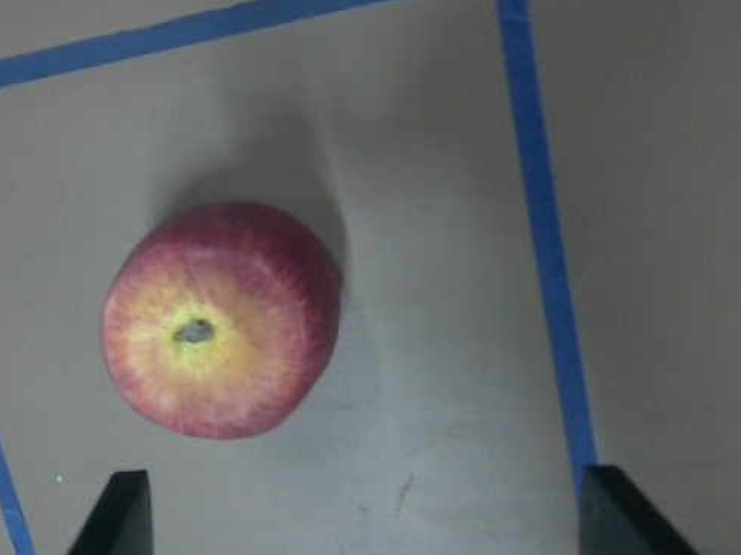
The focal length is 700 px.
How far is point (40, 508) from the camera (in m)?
0.298
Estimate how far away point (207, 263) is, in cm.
20.0
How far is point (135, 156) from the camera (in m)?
0.256
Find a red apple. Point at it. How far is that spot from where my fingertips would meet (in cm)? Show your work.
Where the fingertips would meet: pixel (360, 484), depth ~ 16.0 cm
Red apple: pixel (219, 326), depth ~ 20.3 cm
Ahead = object depth - fingertip depth = 20.3 - 16.0 = 4.3 cm
Right of the fingertips ~ -3.7 cm
Down from the fingertips ~ -3.0 cm
Total distance = sqrt(ahead**2 + right**2 + down**2) = sqrt(4.3**2 + (-3.7)**2 + (-3.0)**2) = 6.4 cm
